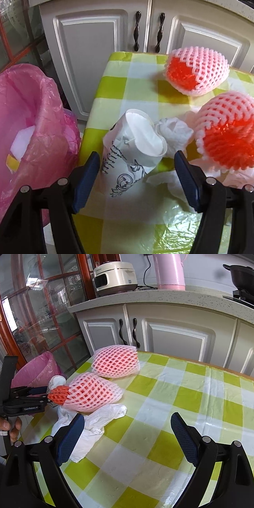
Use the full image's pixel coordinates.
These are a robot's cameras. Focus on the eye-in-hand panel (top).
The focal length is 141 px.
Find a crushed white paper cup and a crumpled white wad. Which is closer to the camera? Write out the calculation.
Crushed white paper cup: pixel (136, 151), depth ≈ 10.7 cm
Crumpled white wad: pixel (174, 133), depth ≈ 13.4 cm
Comparison: 10.7 < 13.4
Closer: crushed white paper cup
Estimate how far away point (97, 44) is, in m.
0.395
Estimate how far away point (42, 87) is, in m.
0.127
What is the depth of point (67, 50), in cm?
42.6
